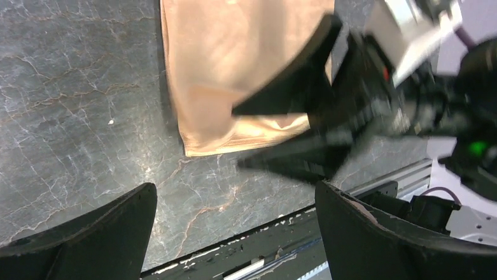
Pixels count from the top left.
Q: How far apart are the jaw tips and the cloth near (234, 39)? Round it.
A: 21 cm
